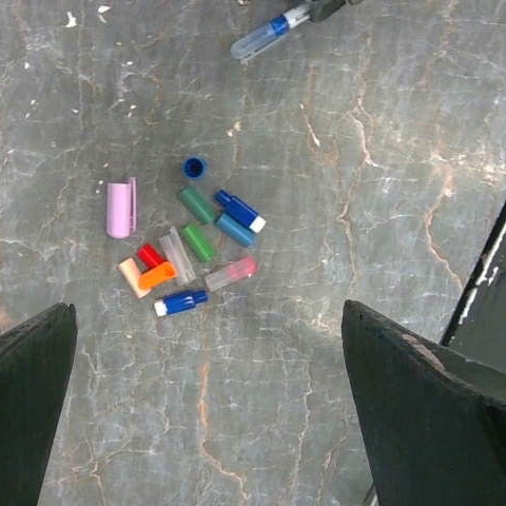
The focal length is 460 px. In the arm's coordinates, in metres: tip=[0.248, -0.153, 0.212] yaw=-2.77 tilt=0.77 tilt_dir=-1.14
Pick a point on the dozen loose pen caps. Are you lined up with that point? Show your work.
Dozen loose pen caps: pixel (199, 244)
Spot straight below the gripper: (224, 249)
Offset right in the image ~ -0.017 m
Offset up in the image ~ 0.005 m
Image right, in the arm's axes = (cos(yaw), sin(yaw)) = (cos(-2.77), sin(-2.77)) = (-0.932, -0.363)
Image up, in the arm's axes = (-sin(yaw), cos(yaw)) = (0.363, -0.932)
Move = offset right * image right + offset up * image up = -0.017 * (-0.932, -0.363) + 0.005 * (0.363, -0.932) = (0.018, 0.002) m
Goal = tip + move = (0.248, -0.153) + (0.018, 0.002) = (0.266, -0.151) m
Distance to move = sqrt(0.018**2 + 0.002**2) = 0.018 m
Lined up (within 0.02 m)? 0.018 < 0.02, so yes
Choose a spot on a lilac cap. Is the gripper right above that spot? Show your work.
Lilac cap: pixel (120, 208)
Spot straight below the gripper: (224, 249)
Offset right in the image ~ -0.073 m
Offset up in the image ~ 0.032 m
Image right, in the arm's axes = (cos(yaw), sin(yaw)) = (cos(-2.77), sin(-2.77)) = (-0.932, -0.363)
Image up, in the arm's axes = (-sin(yaw), cos(yaw)) = (0.363, -0.932)
Move = offset right * image right + offset up * image up = -0.073 * (-0.932, -0.363) + 0.032 * (0.363, -0.932) = (0.080, -0.003) m
Goal = tip + move = (0.248, -0.153) + (0.080, -0.003) = (0.328, -0.156) m
Distance to move = sqrt(0.080**2 + (-0.003)**2) = 0.080 m
Lined up (within 0.02 m)? 0.080 >= 0.02, so no
